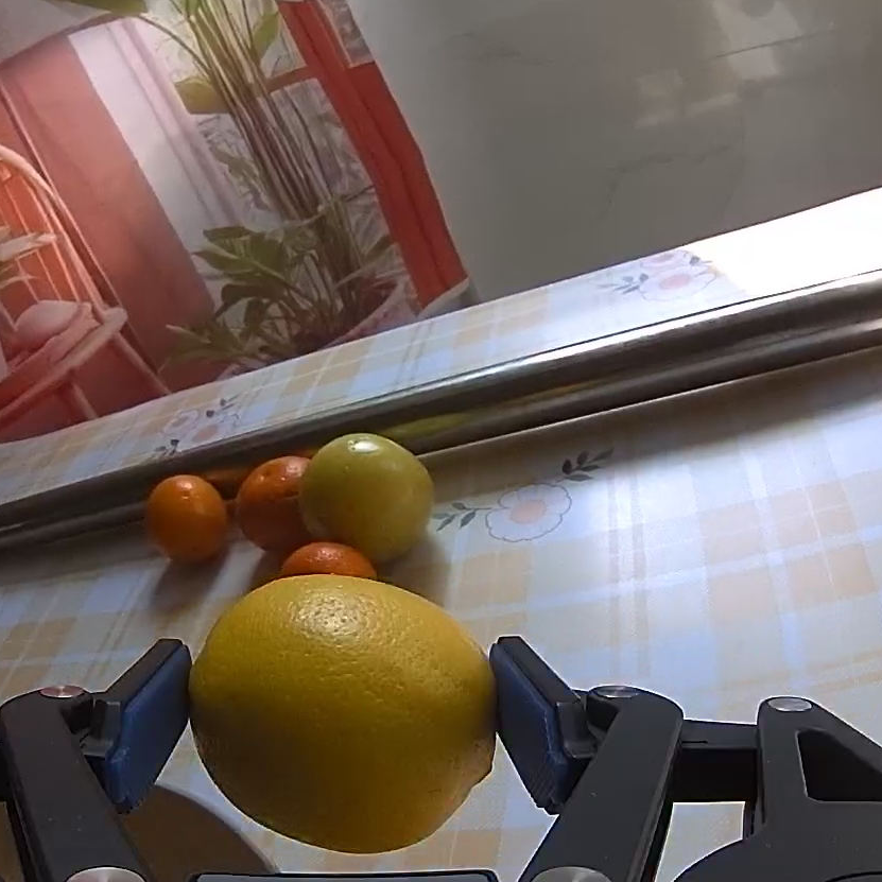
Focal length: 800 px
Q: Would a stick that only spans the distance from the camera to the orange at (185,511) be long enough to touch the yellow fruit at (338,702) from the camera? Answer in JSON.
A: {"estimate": "yes"}
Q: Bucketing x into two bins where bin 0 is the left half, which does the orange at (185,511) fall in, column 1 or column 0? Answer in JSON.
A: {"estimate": "column 0"}
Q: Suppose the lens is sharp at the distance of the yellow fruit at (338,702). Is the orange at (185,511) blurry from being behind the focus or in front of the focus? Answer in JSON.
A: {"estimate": "behind the focus"}
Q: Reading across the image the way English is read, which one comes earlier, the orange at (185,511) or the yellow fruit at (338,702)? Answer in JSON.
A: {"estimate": "the orange"}
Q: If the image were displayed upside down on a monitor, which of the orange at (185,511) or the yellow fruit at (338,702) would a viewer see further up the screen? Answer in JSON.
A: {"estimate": "the yellow fruit"}
